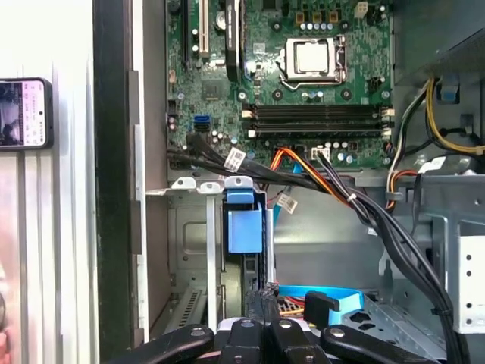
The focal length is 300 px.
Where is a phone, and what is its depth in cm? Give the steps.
Pixel: (26, 98)
Opposite edges: (26, 78), (26, 149)
Span in pixels = 149 - 78 = 71 px
Physical span ≈ 7.9 cm
Depth = focal length · physical span / span in pixels = 300 · 7.9 / 71 = 33.4 cm
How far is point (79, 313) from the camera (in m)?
0.347
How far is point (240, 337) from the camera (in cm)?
10.4
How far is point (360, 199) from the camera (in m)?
0.277
